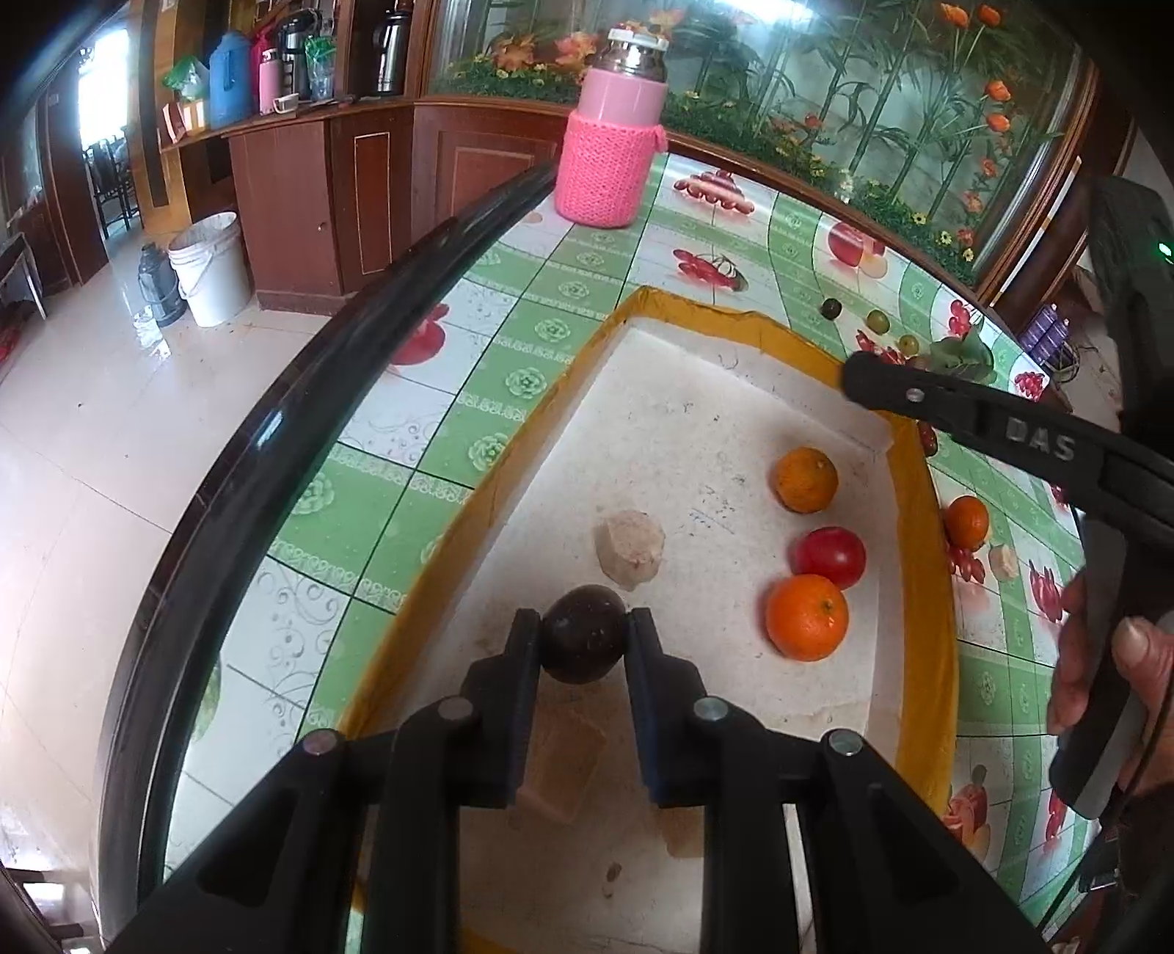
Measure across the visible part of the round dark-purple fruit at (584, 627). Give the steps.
Real span ≈ 2.8 cm
Edges: (584, 585), (584, 685)
Span in pixels = 685 - 585 = 100 px
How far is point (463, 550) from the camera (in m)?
0.136
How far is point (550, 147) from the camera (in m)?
0.889
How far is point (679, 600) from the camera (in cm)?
17.1
